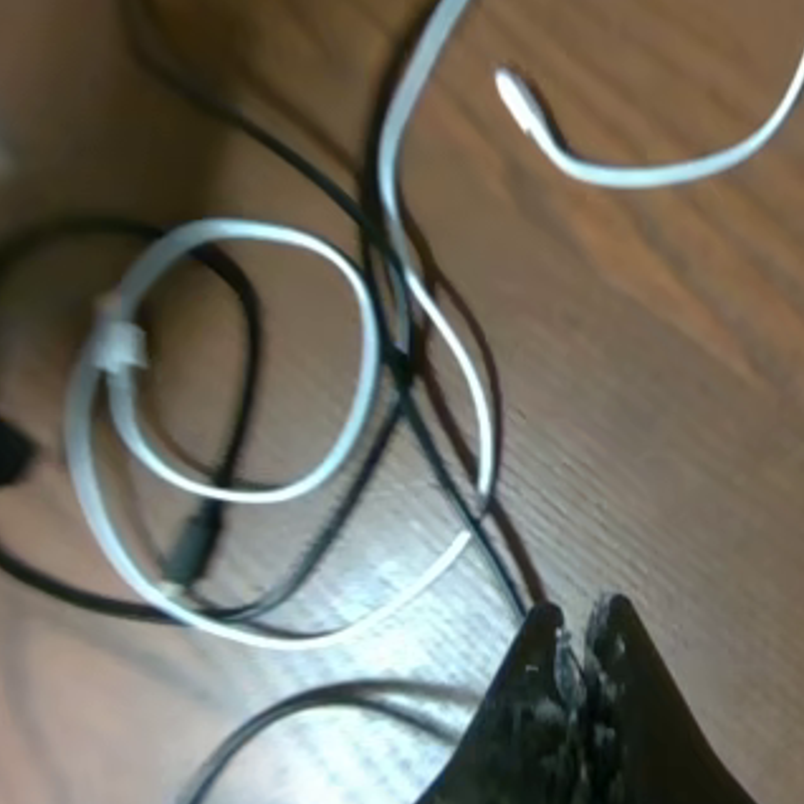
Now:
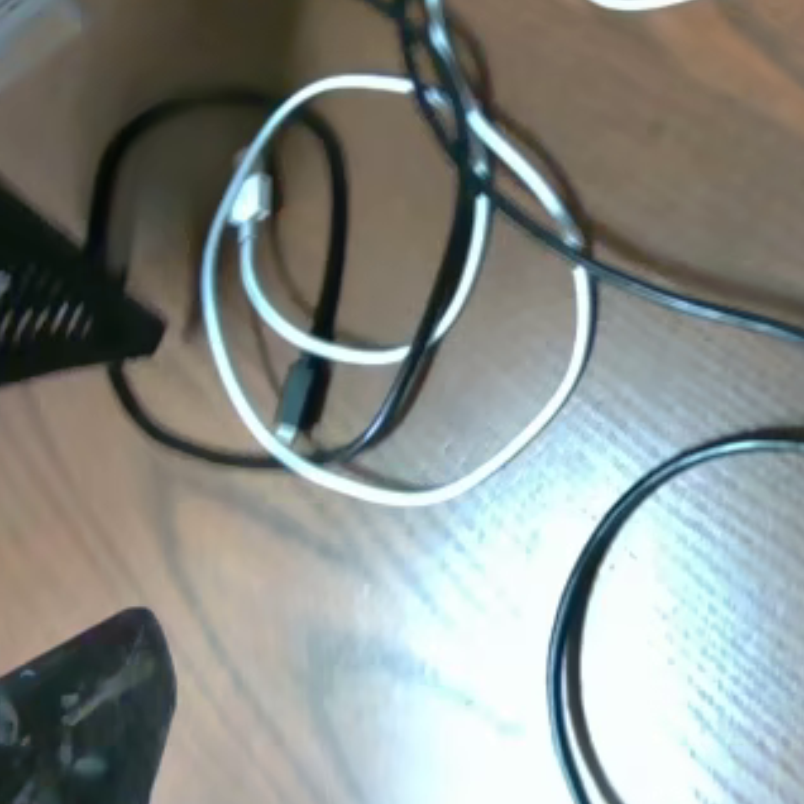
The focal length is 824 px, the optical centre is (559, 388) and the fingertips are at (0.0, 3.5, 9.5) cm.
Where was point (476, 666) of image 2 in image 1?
out of view
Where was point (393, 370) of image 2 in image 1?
[295, 523]
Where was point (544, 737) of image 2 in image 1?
out of view
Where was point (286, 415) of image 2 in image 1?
[175, 564]
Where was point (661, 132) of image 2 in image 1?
[576, 325]
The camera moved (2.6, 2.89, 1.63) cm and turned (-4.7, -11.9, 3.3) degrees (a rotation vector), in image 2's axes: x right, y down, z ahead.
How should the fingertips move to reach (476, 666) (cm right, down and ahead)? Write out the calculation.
Match in image 1: out of view, so can't triangulate
Depth by eye ≈ 24.9 cm
Right of the camera = (x - centre x) * depth / focal length = (476 - 559) * 24.9 / 824 = -2.5 cm
Down from the camera = (y - centre y) * depth / focal length = (666 - 388) * 24.9 / 824 = 8.4 cm
From the fingertips = (right, down, depth) - fingertips = (-2.5, 8.4, 24.9) - (0.0, 3.5, 9.5) = (-2.5, 4.9, 15.4) cm
Between the fingers? no
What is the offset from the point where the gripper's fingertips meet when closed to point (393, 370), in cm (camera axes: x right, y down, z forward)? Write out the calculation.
Match in image 1: (295, 523)
Lens distortion: small
Corrected for the turn = (295, 523) rotated by (4.7, 11.9, -3.3) degrees = (482, 459)
Disparity in x = 482 - 393 = 89 px
Pixels from centre = 482 - 559 = -77 px
Depth = (focal length * move right - pixels from centre * move ahead) / disparity = (824 * 2.6 - (-77) * 1.63) / 89 = (2142.4 - (-125.51)) / 89 = 2267.91 / 89 = 25.5 cm
Right of the camera = (x - centre x) * depth / focal length = (393 - 559) * 25.5 / 824 = -5.1 cm
Down from the camera = (y - centre y) * depth / focal length = (370 - 388) * 25.5 / 824 = -0.6 cm
From the fingertips = (right, down, depth) - fingertips = (-5.1, -0.6, 25.5) - (0.0, 3.5, 9.5) = (-5.1, -4.1, 16.0) cm
Between the fingers? no
